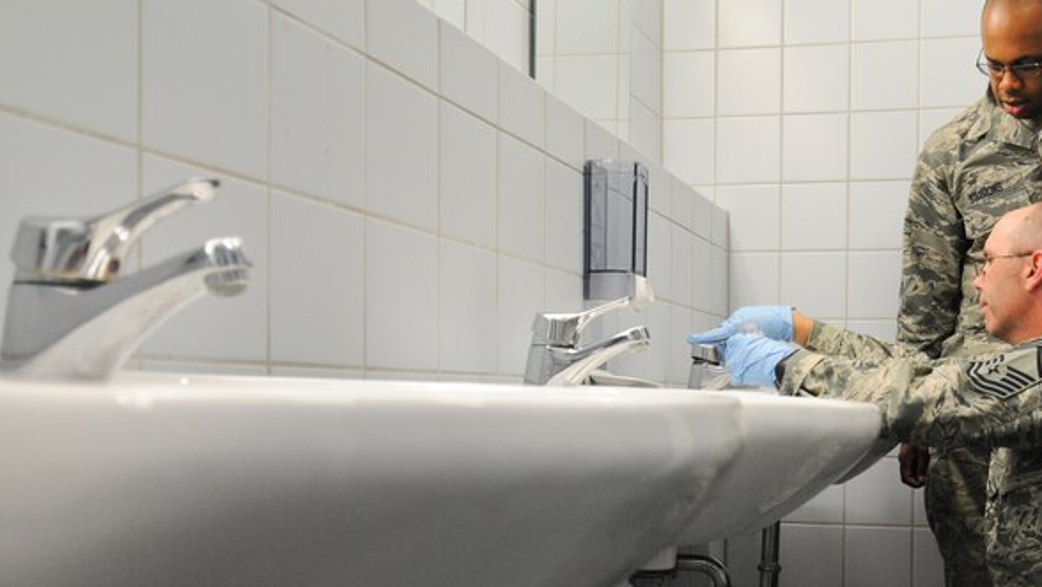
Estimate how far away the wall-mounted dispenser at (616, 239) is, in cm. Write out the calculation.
Opposite edges: (615, 161), (615, 298)
Physical span ≈ 19.9 cm
Span in pixels = 298 - 161 = 137 px
Focal length ≈ 1330 px
Depth = focal length × physical span / span in pixels = 1330 × 19.9 / 137 = 193.2 cm
